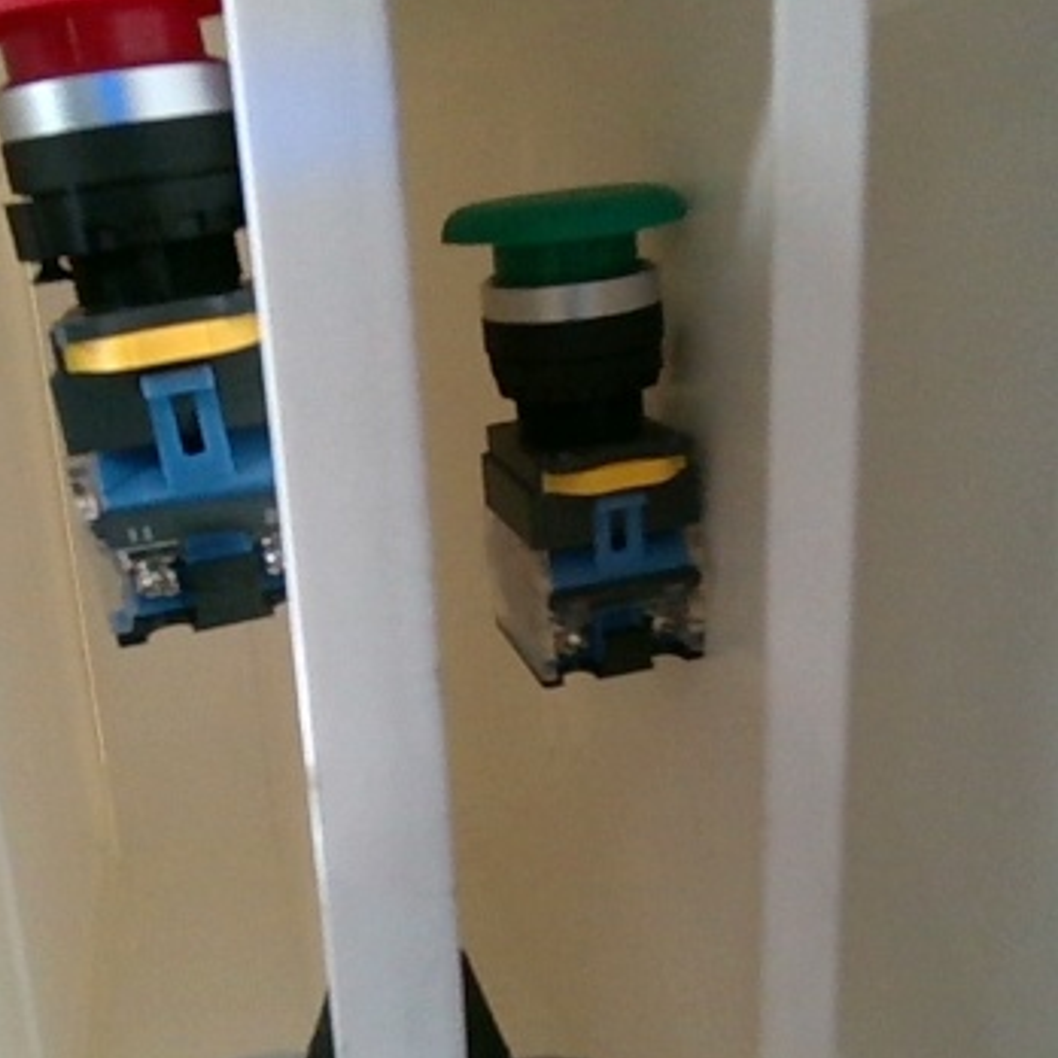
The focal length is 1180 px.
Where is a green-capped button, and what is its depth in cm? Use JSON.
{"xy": [551, 238], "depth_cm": 17.7}
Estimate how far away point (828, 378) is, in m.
0.150
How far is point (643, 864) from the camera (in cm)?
23.3
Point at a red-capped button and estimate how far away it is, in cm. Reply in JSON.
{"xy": [86, 10], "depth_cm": 13.3}
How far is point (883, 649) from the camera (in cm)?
26.1
